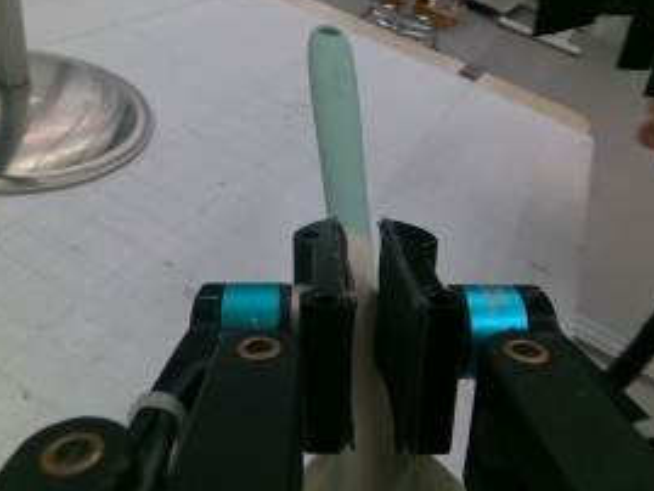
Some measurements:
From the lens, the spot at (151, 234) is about 0.244m away.
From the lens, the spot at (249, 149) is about 0.318m away.
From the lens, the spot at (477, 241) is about 0.309m away.
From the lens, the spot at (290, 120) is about 0.358m away.
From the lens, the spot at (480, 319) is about 0.071m away.
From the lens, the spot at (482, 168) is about 0.377m away.
